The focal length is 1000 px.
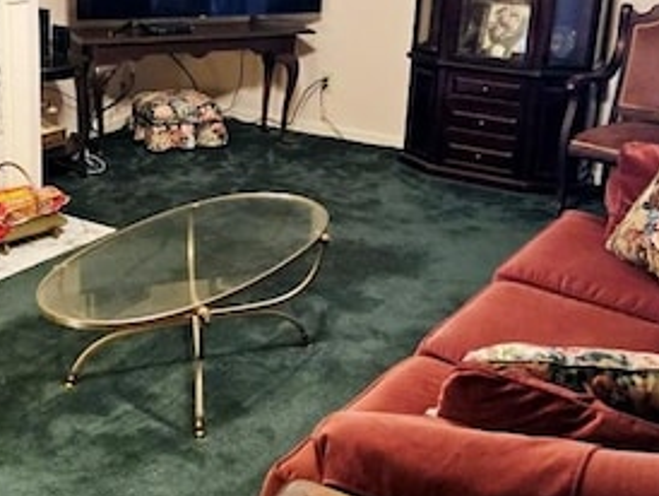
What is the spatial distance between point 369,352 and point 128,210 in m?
1.64

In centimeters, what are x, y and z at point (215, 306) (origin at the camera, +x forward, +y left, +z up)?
(343, 39, -20)

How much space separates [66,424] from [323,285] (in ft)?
4.55

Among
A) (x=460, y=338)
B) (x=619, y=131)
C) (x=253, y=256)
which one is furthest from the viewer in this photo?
(x=619, y=131)

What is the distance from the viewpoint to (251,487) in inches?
106

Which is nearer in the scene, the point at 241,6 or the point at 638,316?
the point at 638,316

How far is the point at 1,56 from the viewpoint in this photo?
410 cm

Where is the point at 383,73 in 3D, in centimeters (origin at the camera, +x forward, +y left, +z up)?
(590, -31, 102)

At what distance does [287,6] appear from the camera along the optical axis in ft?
18.7

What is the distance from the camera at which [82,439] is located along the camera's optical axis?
9.19 feet

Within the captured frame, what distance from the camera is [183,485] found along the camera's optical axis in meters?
2.65

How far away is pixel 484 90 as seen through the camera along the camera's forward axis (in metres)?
5.23

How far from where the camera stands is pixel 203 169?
5.31 meters

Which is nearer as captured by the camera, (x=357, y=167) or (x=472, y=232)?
(x=472, y=232)

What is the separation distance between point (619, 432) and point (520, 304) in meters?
1.20

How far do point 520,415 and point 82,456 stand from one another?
4.68 feet

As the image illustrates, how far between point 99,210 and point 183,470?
2.14m

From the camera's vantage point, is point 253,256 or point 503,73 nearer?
point 253,256

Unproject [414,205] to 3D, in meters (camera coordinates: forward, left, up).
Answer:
(5.00, -0.40, 0.21)

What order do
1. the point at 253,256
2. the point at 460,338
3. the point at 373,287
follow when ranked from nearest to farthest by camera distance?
the point at 460,338 < the point at 253,256 < the point at 373,287

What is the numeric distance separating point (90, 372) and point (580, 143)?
2.53 m

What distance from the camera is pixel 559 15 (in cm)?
511

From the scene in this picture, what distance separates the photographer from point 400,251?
4.40 m
